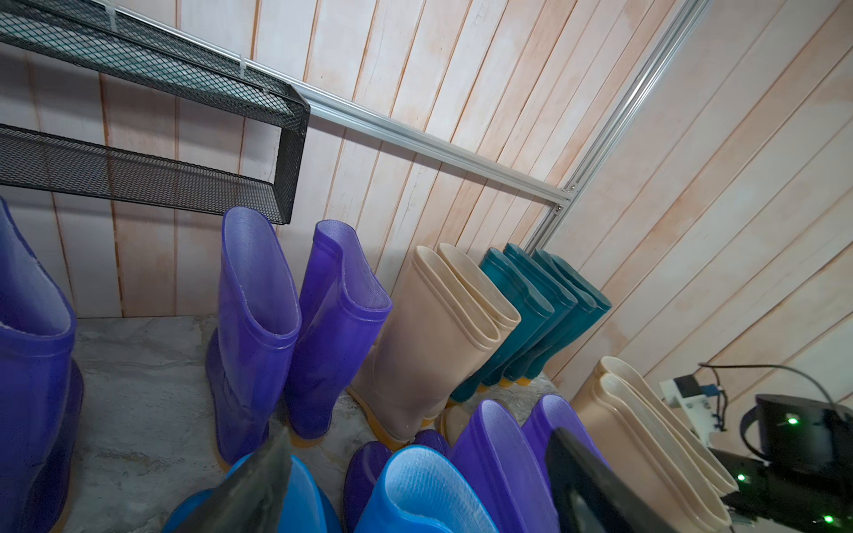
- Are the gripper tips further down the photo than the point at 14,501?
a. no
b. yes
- a. no
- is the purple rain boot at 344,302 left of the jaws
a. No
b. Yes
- b. Yes
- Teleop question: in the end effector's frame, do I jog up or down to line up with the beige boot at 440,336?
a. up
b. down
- b. down
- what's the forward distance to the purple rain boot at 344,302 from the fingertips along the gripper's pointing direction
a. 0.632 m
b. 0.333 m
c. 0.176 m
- c. 0.176 m
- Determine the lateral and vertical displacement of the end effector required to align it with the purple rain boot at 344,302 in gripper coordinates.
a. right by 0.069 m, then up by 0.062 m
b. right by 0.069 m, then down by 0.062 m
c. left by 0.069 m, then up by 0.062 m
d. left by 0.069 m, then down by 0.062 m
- d. left by 0.069 m, then down by 0.062 m
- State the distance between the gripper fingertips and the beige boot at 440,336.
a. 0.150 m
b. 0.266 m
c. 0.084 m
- b. 0.266 m
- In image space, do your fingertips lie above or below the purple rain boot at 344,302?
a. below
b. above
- a. below
